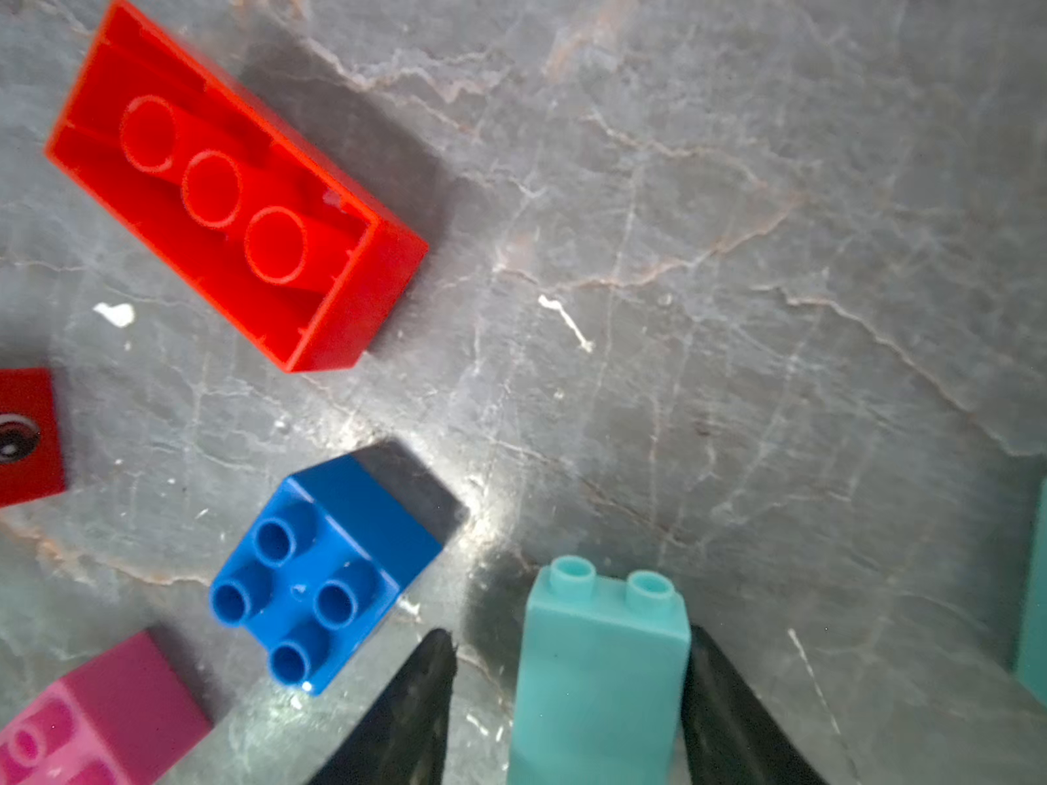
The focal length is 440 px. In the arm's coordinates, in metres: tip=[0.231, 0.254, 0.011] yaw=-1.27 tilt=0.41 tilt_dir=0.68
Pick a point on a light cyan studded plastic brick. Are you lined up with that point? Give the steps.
Light cyan studded plastic brick: at (601, 685)
Where the gripper would land: (569, 641)
Gap right in the image: about 0.009 m
Gap up in the image: about 0.000 m
Image right, in the arm's axes = (cos(yaw), sin(yaw)) = (cos(-1.27), sin(-1.27)) = (0.296, -0.955)
Image up, in the arm's axes = (-sin(yaw), cos(yaw)) = (0.955, 0.296)
Move = gap right * image right + gap up * image up = 0.009 * (0.296, -0.955) + 0.000 * (0.955, 0.296) = (0.003, -0.009) m
Target = tip + move = (0.231, 0.254) + (0.003, -0.009) = (0.234, 0.245) m
Length of the move = sqrt(0.003^2 + (-0.009)^2) = 0.009 m
Lined up (within 0.02 m)? 0.009 < 0.02, so yes
